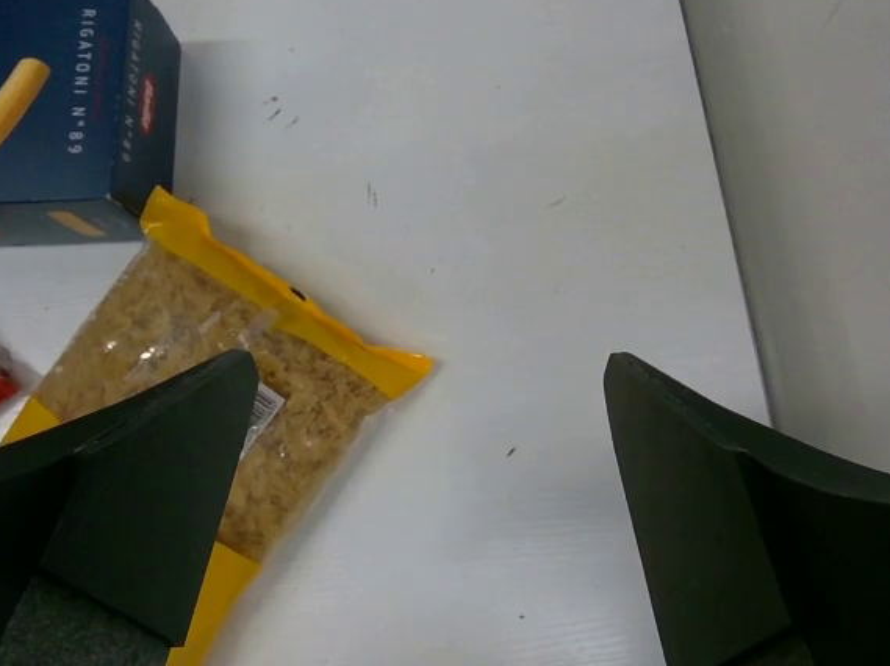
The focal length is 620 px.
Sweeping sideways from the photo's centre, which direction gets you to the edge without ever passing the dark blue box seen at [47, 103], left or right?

right

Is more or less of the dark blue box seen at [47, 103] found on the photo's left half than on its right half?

more

